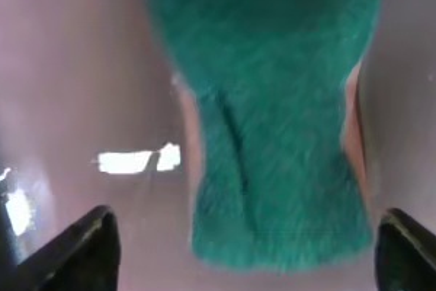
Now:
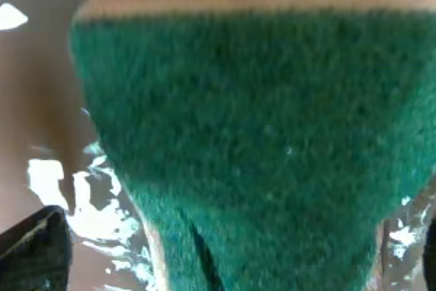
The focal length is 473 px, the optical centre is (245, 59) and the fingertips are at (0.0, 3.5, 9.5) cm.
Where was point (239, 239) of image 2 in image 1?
[249, 89]
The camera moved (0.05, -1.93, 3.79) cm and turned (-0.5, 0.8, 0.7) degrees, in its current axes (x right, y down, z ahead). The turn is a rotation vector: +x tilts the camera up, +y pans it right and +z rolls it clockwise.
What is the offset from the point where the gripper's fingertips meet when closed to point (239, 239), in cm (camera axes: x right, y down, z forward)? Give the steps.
Same point in image 1: (249, 89)
Lens distortion: small
Corrected for the turn = (249, 89) rotated by (0.5, -0.8, -0.7) degrees = (243, 85)
Parallax in y = 85 − 239 = -154 px
Pixels from centre = 85 − 59 = 26 px
Depth = (focal length × move down − pixels from centre × move ahead) / parallax = (473 × (-1.93) − 26 × 3.79) / (-154) = (-912.89 − 98.54) / (-154) = -1011.43 / (-154) = 6.6 cm
Right of the camera = (x − centre x) × depth / focal length = (239 − 245) × 6.6 / 473 = -0.1 cm
Down from the camera = (y − centre y) × depth / focal length = (239 − 59) × 6.6 / 473 = 2.5 cm
From the fingertips = (right, down, depth) − fingertips = (-0.1, 2.5, 6.6) − (0.0, 3.5, 9.5) = (-0.1, -1.0, -2.9) cm
Between the fingers? no
